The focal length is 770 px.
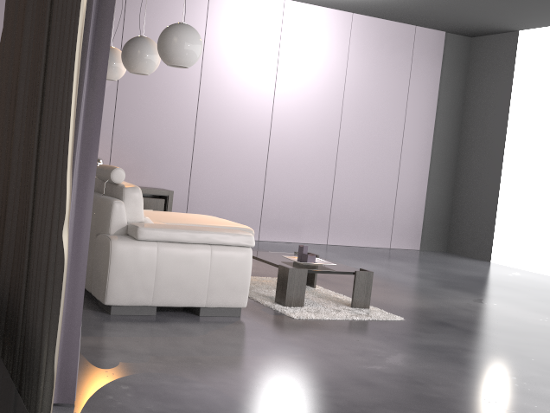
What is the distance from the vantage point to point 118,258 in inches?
173

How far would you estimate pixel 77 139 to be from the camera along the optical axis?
269cm

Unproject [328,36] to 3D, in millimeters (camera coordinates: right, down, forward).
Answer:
(670, -2149, 9760)

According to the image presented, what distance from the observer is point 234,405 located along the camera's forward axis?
309 centimetres

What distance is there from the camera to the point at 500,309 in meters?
6.39

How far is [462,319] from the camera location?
5.70 m

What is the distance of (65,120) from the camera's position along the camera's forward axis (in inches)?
94.5

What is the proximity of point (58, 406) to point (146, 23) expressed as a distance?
651cm

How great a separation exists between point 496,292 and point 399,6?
3.74 m

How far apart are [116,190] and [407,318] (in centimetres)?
224

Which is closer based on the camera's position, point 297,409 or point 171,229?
point 297,409

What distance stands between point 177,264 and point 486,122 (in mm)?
6988

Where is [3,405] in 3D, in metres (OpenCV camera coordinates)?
(-0.69, 0.51, 1.91)

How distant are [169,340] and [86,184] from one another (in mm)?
1500

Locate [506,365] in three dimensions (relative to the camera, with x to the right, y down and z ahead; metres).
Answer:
(1.28, 0.89, 4.40)

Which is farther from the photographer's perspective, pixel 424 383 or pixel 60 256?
pixel 424 383

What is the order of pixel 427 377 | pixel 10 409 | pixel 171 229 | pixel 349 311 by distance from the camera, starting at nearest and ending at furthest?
1. pixel 10 409
2. pixel 427 377
3. pixel 171 229
4. pixel 349 311

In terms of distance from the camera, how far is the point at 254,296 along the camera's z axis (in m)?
5.54

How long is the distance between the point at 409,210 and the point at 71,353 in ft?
27.1

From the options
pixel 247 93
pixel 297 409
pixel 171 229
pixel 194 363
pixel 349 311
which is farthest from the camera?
pixel 247 93

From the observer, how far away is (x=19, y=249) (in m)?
3.04

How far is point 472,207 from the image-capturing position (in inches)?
418

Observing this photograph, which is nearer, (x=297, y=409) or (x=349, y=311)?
(x=297, y=409)
